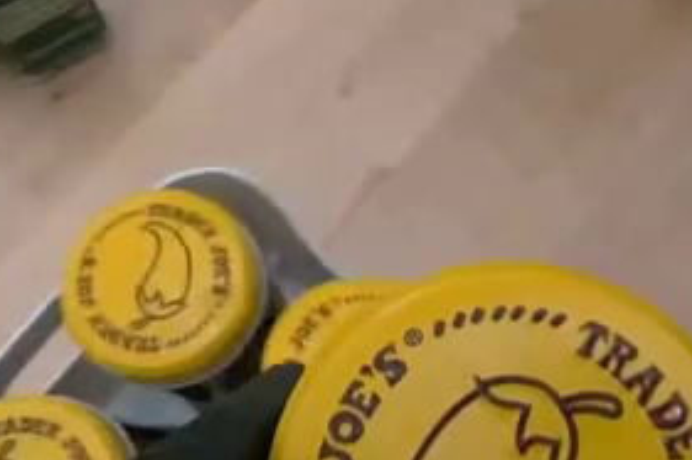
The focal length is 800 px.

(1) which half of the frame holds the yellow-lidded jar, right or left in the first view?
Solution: left
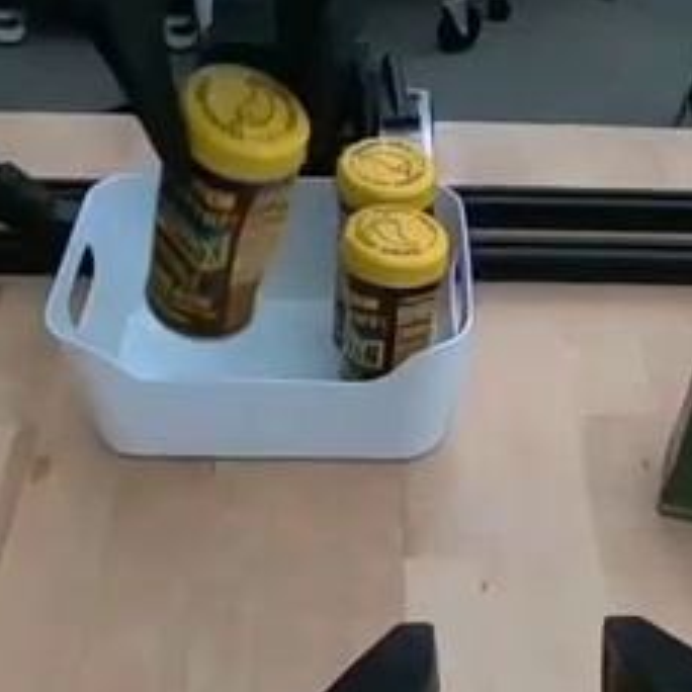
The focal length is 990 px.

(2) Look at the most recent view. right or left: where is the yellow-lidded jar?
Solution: left
